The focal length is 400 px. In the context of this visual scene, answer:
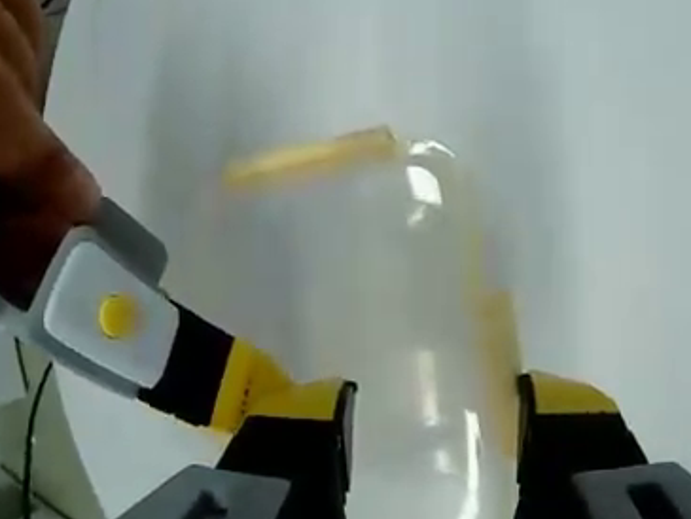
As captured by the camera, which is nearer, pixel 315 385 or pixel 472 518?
pixel 315 385

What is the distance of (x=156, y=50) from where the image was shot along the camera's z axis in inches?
9.21

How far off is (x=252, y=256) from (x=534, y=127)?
6.40 inches

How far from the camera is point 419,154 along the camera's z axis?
0.623ft

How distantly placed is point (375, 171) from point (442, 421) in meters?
0.13

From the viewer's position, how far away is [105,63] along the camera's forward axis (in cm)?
25.0

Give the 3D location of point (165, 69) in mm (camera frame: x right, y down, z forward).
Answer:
(-128, -121, 231)

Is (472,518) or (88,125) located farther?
(88,125)

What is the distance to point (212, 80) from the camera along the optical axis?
220mm

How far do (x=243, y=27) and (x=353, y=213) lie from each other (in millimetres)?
138

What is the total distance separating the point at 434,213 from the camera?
19.0 centimetres

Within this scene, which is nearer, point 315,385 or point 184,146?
point 315,385

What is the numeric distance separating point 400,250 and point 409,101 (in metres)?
0.08

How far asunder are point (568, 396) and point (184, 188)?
0.729 ft

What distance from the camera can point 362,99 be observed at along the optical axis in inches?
7.72

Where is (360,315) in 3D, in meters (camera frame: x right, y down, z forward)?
(0.007, 0.028, 0.202)

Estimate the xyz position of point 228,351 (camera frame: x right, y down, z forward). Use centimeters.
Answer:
(-3.0, 2.3, 9.5)

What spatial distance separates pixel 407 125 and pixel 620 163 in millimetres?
112

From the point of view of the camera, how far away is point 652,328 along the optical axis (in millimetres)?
162

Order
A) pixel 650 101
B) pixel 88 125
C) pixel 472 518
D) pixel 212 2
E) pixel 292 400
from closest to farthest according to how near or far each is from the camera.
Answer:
1. pixel 292 400
2. pixel 650 101
3. pixel 472 518
4. pixel 212 2
5. pixel 88 125

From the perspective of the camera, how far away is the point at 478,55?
17.8 cm

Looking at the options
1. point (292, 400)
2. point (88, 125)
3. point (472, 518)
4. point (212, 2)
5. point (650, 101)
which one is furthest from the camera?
point (88, 125)

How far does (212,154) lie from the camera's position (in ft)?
0.73
